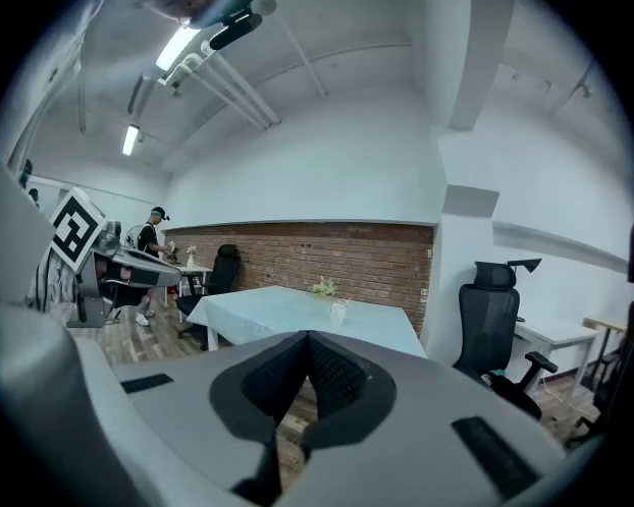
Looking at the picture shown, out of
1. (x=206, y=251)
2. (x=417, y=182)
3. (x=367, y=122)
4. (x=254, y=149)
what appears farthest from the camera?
(x=206, y=251)

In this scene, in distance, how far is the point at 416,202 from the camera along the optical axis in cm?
100.2

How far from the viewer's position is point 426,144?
0.97 metres

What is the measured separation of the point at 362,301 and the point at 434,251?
69.2cm

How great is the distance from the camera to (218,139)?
2166 mm

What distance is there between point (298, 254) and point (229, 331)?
93.1cm

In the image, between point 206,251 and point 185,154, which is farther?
point 185,154

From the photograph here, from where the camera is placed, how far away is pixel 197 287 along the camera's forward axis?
198.1 centimetres

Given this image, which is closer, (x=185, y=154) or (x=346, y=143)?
(x=346, y=143)

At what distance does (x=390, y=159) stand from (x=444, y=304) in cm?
116.7

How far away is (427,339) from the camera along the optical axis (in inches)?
33.98

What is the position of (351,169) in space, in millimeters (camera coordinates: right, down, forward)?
(294, -719, 1209)

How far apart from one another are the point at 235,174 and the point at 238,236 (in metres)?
0.86

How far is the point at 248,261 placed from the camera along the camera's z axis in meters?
1.74

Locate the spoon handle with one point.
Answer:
(346, 302)

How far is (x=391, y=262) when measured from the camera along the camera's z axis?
1165 millimetres

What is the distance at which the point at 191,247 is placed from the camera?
1843 mm

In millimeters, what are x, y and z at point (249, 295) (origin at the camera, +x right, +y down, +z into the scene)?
(-492, 308, 1039)
